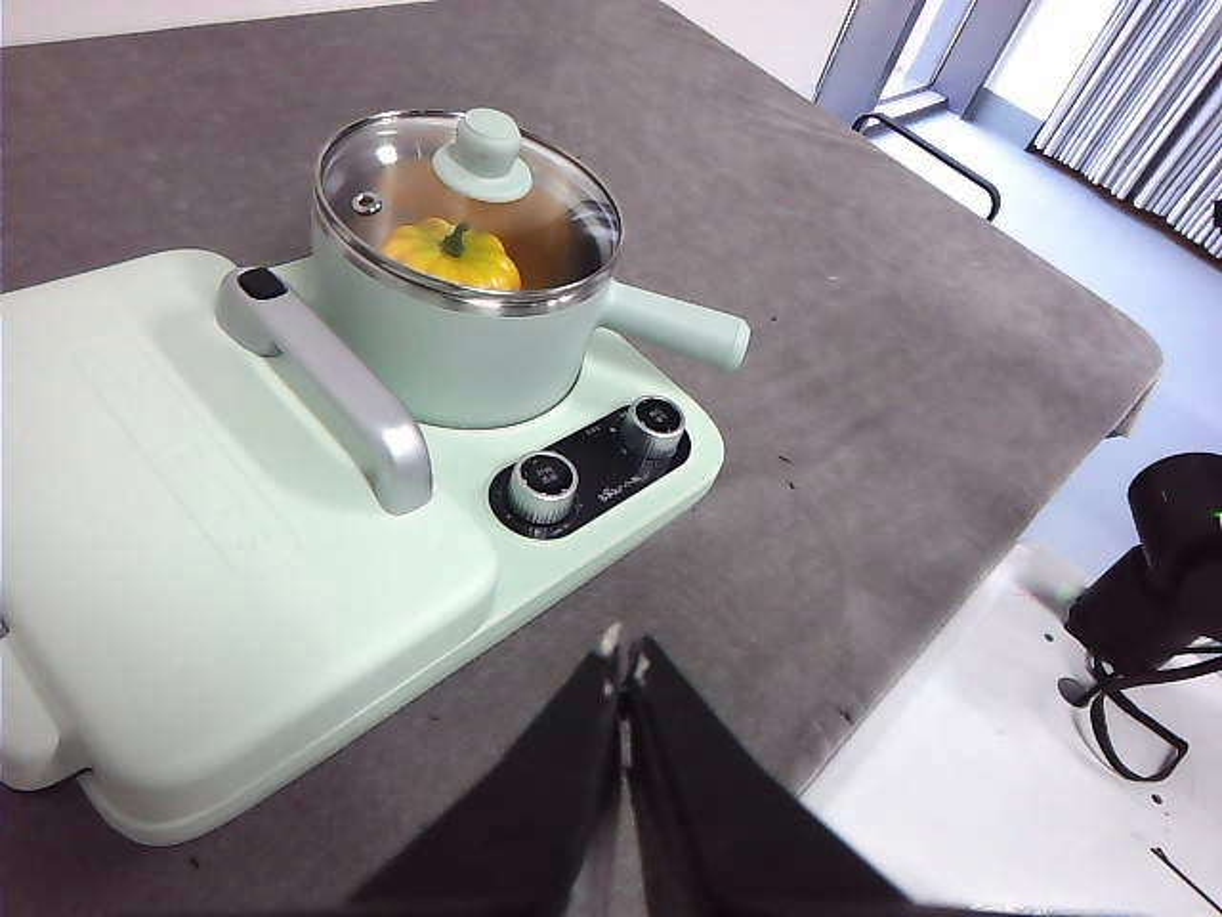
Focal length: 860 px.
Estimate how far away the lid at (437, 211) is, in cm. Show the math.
True size ≈ 15.4 cm
Edge pixels: (319, 211), (617, 211)
Size in pixels = 617 - 319 = 298 px
Distance from the camera = focal length · true size / size in pixels = 860 · 15.4 / 298 = 44.4 cm
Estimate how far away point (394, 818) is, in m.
0.38
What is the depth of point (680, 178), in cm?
81.4
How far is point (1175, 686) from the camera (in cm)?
56.4
